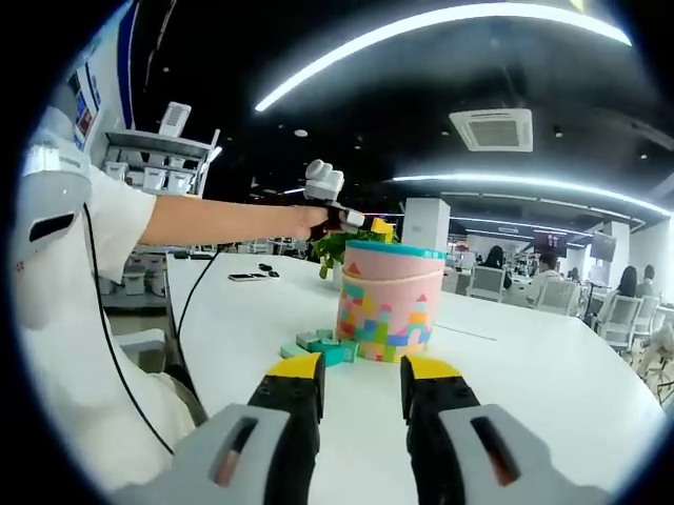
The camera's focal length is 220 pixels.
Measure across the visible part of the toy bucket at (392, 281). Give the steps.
Physical size ≈ 17.4 cm
Edges: (340, 295), (435, 309)
Size in the image = √((435 - 340)² + (309 - 295)²) = 96 px
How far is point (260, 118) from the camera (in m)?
2.718
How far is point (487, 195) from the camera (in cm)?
448.5
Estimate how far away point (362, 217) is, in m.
0.396
